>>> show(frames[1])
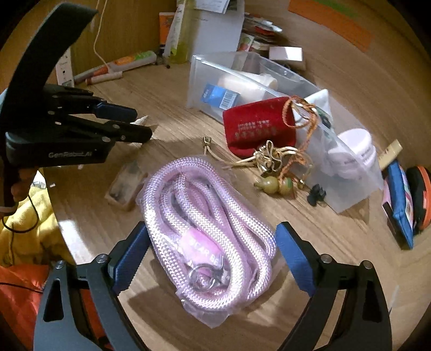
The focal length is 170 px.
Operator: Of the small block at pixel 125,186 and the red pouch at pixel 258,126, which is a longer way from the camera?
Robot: the red pouch
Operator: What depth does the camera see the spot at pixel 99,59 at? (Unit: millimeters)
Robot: 239 millimetres
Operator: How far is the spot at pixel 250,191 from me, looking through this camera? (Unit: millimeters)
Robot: 158 millimetres
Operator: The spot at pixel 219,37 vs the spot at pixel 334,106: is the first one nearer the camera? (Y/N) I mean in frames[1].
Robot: N
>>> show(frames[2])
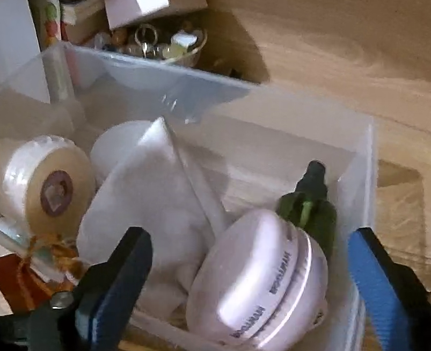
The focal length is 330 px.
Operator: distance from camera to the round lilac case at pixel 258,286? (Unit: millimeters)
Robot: 105 millimetres
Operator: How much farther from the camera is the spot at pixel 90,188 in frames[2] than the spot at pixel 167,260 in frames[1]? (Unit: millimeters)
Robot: 113 millimetres
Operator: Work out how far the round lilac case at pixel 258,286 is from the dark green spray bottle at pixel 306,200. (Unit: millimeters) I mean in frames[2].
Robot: 109 millimetres
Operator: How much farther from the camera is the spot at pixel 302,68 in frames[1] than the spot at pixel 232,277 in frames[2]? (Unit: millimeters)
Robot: 157 millimetres
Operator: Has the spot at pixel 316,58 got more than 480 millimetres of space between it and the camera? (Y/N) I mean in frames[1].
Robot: N
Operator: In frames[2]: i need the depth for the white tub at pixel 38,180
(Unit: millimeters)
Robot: 163 millimetres
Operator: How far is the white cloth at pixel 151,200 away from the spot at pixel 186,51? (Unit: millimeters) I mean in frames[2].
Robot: 166 millimetres
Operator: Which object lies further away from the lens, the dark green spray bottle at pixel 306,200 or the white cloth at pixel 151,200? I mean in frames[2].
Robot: the dark green spray bottle
